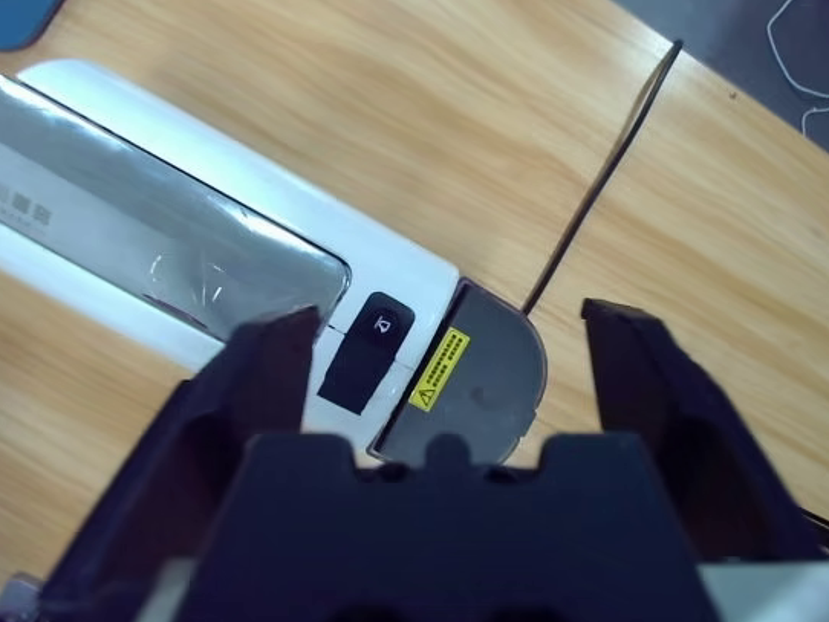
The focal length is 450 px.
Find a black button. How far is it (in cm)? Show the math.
Pixel: (361, 364)
Endpoints: (337, 404), (395, 301)
Span in pixels = √((395 − 337)² + (404 − 301)²) = 118 px
Actual span ≈ 4.7 cm
Distance from the camera = focal length × actual span / span in pixels = 450 × 4.7 / 118 = 17.9 cm
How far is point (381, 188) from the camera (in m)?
0.39
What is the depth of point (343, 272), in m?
0.18
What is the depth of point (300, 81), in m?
0.38
